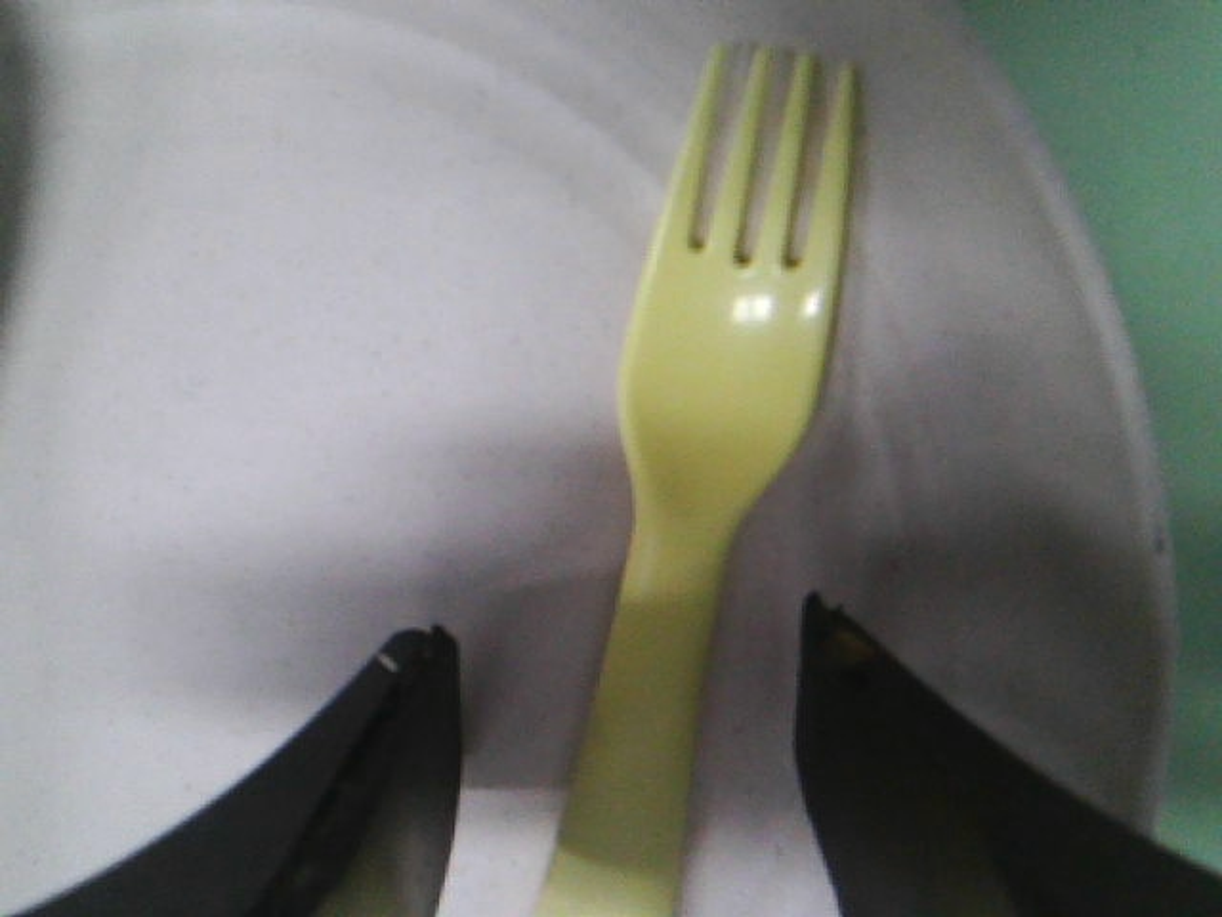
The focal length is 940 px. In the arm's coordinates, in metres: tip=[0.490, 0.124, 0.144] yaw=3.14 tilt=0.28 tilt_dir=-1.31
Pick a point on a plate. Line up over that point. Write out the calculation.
Plate: at (329, 253)
Going straight down, the gripper lands at: (632, 678)
Offset right in the picture ~ -0.039 m
Offset up in the picture ~ 0.056 m
Picture right, in the arm's axes = (cos(yaw), sin(yaw)) = (cos(3.14), sin(3.14)) = (-1.000, 0.002)
Picture up, in the arm's axes = (-sin(yaw), cos(yaw)) = (-0.002, -1.000)
Move = offset right * picture right + offset up * picture up = -0.039 * (-1.000, 0.002) + 0.056 * (-0.002, -1.000) = (0.039, -0.056) m
New position = tip + move = (0.490, 0.124) + (0.039, -0.056) = (0.529, 0.068) m
Distance to move = sqrt(0.039**2 + (-0.056)**2) = 0.068 m
Lined up already (within 0.02 m)? 0.068 >= 0.02, so no
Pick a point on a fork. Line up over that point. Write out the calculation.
Fork: at (736, 300)
Going straight down, the gripper lands at: (632, 678)
Offset right in the picture ~ 0.014 m
Offset up in the picture ~ 0.048 m
Picture right, in the arm's axes = (cos(yaw), sin(yaw)) = (cos(3.14), sin(3.14)) = (-1.000, 0.002)
Picture up, in the arm's axes = (-sin(yaw), cos(yaw)) = (-0.002, -1.000)
Move = offset right * picture right + offset up * picture up = 0.014 * (-1.000, 0.002) + 0.048 * (-0.002, -1.000) = (-0.014, -0.048) m
New position = tip + move = (0.490, 0.124) + (-0.014, -0.048) = (0.476, 0.076) m
Distance to move = sqrt((-0.014)**2 + (-0.048)**2) = 0.050 m
Lined up already (within 0.02 m)? 0.050 >= 0.02, so no
